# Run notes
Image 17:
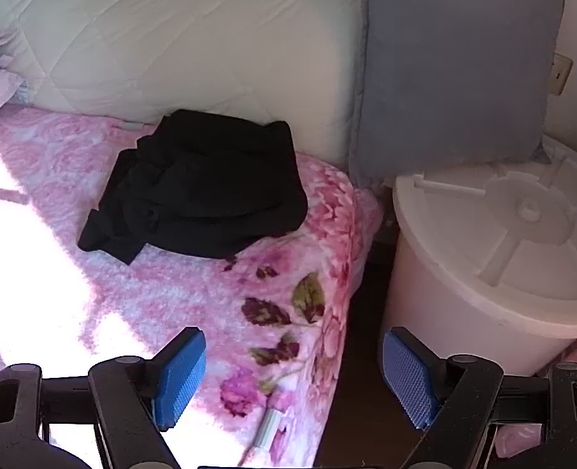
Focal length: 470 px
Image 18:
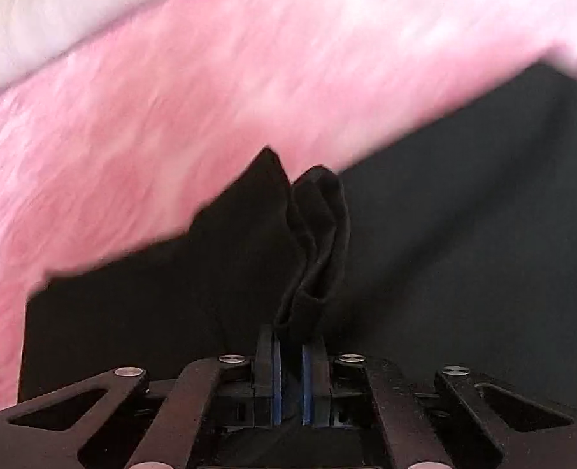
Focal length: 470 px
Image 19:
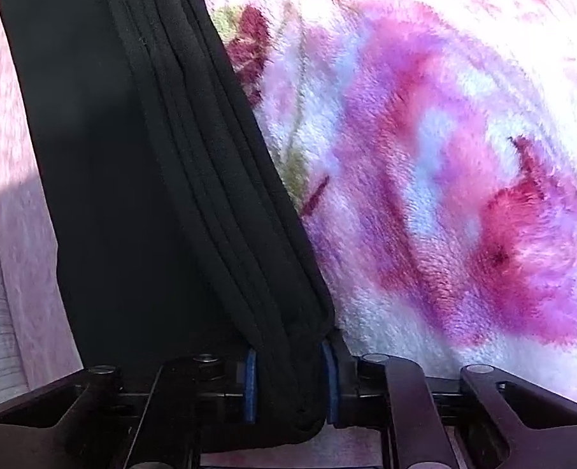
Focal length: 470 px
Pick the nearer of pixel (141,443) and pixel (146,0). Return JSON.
{"estimate": "pixel (141,443)"}

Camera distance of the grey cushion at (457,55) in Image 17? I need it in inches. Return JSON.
{"estimate_in": 27.5}

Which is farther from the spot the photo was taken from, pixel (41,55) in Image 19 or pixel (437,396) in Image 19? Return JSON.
{"estimate": "pixel (41,55) in Image 19"}

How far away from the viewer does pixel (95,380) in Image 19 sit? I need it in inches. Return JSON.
{"estimate_in": 3.4}

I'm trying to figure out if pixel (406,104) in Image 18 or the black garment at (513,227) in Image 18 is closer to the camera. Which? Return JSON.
{"estimate": "black garment at (513,227) in Image 18"}

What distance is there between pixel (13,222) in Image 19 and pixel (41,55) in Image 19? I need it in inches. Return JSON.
{"estimate_in": 18.4}

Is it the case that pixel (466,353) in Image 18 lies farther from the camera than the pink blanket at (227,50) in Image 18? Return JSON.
{"estimate": false}

